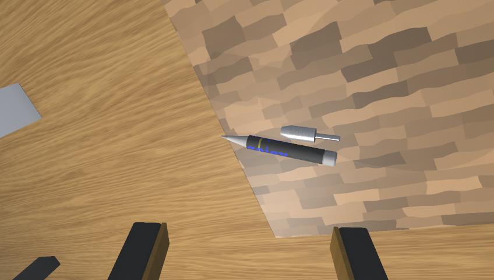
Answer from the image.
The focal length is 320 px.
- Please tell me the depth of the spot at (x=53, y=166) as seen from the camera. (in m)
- 1.507 m.
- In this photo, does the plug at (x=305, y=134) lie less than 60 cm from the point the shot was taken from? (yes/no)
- Yes.
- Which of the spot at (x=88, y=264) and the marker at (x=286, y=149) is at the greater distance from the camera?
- The spot at (x=88, y=264).
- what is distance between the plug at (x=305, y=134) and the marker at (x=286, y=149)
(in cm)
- 2.1 cm.
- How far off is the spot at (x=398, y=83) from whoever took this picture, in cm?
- 20.4 cm.
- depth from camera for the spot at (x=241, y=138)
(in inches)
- 10.2 in.
